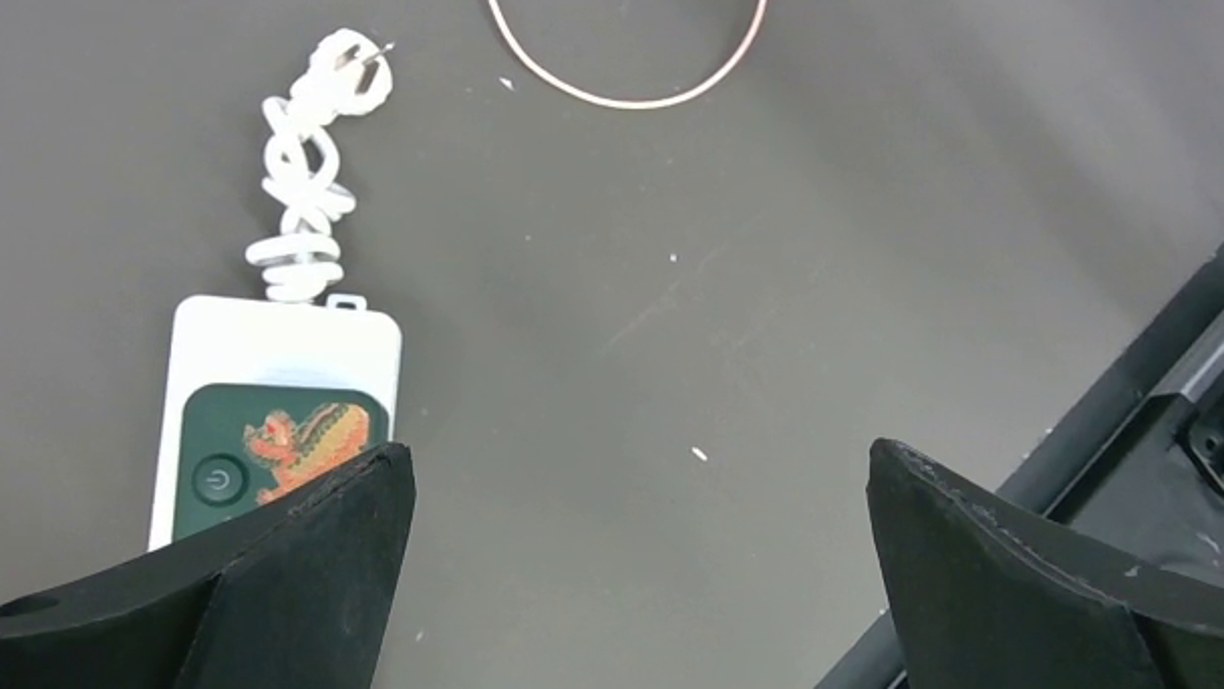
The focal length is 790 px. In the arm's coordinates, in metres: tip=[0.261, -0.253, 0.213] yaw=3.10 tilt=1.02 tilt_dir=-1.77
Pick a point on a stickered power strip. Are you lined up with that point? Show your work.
Stickered power strip: pixel (280, 389)
Where the gripper would land if lowered straight down: (533, 461)
Error right in the image ≈ -0.086 m
Error up in the image ≈ 0.021 m
Image right, in the arm's axes = (cos(yaw), sin(yaw)) = (cos(3.10), sin(3.10)) = (-0.999, 0.042)
Image up, in the arm's axes = (-sin(yaw), cos(yaw)) = (-0.042, -0.999)
Move = error right × image right + error up × image up = -0.086 × (-0.999, 0.042) + 0.021 × (-0.042, -0.999) = (0.085, -0.025) m
Goal = tip + move = (0.261, -0.253) + (0.085, -0.025) = (0.346, -0.278) m
Length of the move = √(0.085² + (-0.025)²) = 0.089 m
Lined up (within 0.02 m)? 0.089 ≥ 0.02, so no
